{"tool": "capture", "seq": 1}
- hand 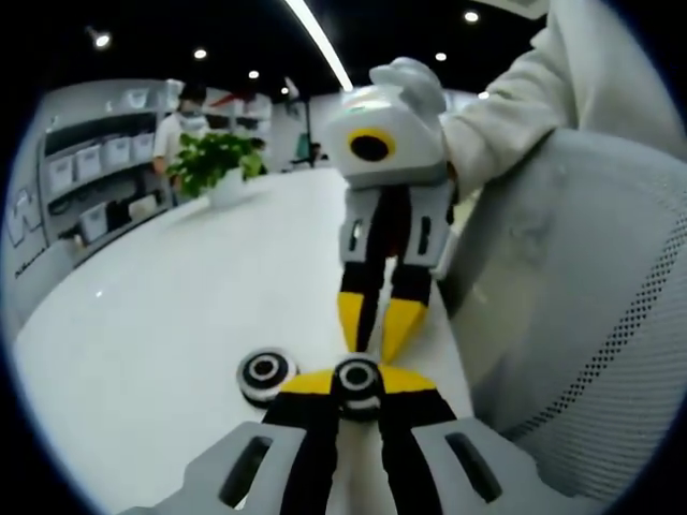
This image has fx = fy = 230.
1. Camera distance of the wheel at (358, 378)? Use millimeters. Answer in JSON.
{"answer_mm": 118}
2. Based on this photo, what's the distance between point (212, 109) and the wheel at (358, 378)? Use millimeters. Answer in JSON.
{"answer_mm": 3528}
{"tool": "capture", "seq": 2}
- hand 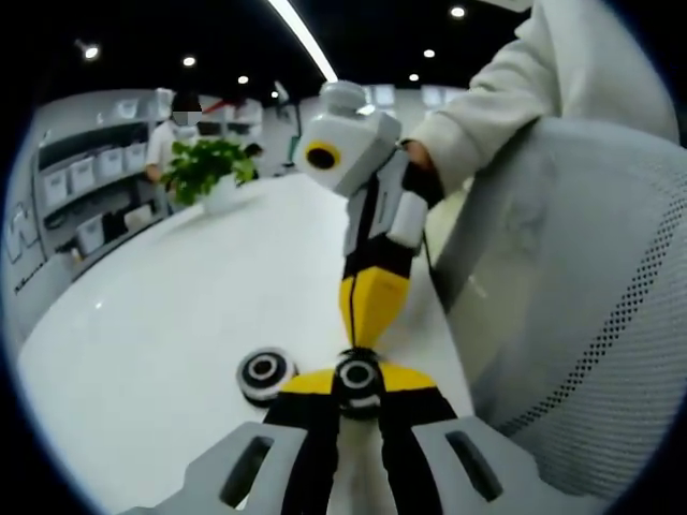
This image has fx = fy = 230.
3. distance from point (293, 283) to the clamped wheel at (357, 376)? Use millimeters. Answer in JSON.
{"answer_mm": 154}
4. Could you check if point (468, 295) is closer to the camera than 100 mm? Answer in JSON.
{"answer": false}
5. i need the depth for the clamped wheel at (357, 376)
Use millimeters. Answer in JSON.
{"answer_mm": 119}
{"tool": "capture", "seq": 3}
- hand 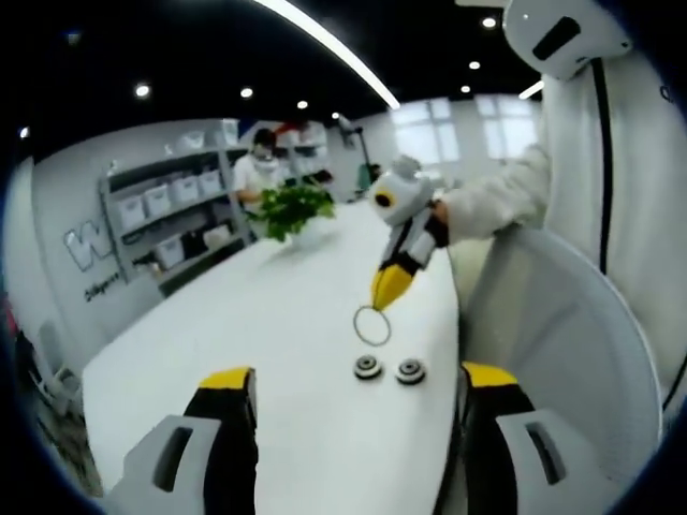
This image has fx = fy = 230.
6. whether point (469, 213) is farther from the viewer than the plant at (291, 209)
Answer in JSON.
{"answer": false}
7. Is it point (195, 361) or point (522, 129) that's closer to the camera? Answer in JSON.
{"answer": "point (195, 361)"}
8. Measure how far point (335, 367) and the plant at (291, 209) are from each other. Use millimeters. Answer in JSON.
{"answer_mm": 702}
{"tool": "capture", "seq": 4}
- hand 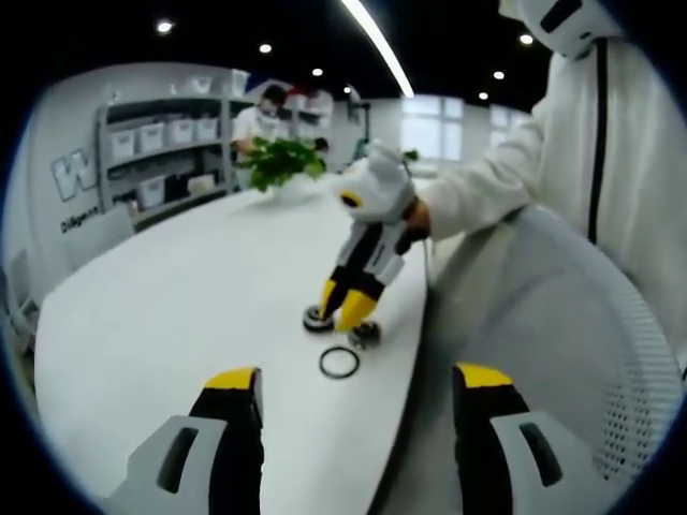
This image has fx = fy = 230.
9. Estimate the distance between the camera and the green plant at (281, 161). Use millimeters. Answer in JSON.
{"answer_mm": 801}
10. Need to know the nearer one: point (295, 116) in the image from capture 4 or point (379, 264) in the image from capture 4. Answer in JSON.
{"answer": "point (379, 264) in the image from capture 4"}
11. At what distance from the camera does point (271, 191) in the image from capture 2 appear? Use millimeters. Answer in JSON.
{"answer_mm": 943}
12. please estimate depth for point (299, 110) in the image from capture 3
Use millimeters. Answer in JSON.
{"answer_mm": 4030}
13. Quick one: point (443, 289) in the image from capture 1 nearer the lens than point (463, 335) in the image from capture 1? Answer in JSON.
{"answer": false}
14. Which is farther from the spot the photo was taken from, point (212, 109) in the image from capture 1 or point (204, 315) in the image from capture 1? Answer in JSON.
{"answer": "point (212, 109) in the image from capture 1"}
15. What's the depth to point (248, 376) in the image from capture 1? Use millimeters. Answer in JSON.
{"answer_mm": 118}
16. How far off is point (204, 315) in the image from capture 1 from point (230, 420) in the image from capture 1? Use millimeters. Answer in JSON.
{"answer_mm": 128}
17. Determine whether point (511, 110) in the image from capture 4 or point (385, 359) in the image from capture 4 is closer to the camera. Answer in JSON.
{"answer": "point (385, 359) in the image from capture 4"}
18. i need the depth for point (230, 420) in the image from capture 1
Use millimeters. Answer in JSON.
{"answer_mm": 105}
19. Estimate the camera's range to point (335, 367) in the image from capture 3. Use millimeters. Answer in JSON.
{"answer_mm": 339}
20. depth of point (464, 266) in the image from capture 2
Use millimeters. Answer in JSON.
{"answer_mm": 208}
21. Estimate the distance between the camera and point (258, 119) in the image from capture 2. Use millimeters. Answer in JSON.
{"answer_mm": 3667}
